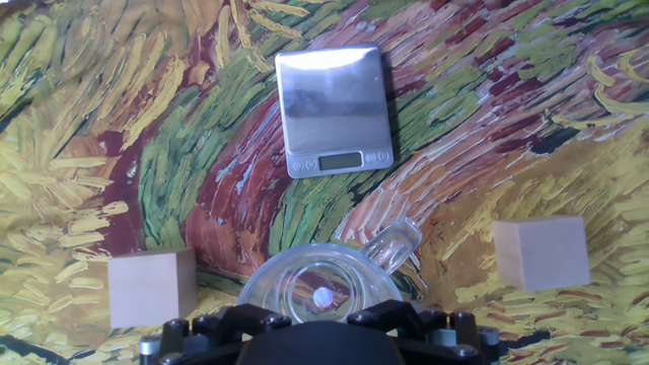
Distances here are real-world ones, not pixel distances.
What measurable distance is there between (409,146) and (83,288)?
13.71 inches

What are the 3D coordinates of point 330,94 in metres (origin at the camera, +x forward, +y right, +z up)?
(0.453, 0.002, 0.083)

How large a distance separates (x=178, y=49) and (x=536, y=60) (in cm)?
36.4

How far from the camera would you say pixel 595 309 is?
455 millimetres

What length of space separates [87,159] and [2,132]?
0.089 metres

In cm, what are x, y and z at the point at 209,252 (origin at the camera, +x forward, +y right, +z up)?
(45.1, -11.6, -7.3)

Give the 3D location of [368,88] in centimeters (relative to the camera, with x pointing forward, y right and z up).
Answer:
(45.4, 4.1, 8.9)

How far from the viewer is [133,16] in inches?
18.30

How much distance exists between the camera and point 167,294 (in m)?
0.394

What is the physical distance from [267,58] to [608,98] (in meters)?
0.350

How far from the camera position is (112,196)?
45.4 centimetres

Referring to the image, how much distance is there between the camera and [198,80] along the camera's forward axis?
462 millimetres

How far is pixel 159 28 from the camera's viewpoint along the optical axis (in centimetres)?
46.5

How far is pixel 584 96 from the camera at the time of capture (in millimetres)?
468

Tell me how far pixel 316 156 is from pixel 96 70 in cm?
23.7

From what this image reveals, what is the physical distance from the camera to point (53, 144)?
0.455 m

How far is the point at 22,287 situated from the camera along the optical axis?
1.462ft

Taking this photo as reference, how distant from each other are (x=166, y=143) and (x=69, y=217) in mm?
118
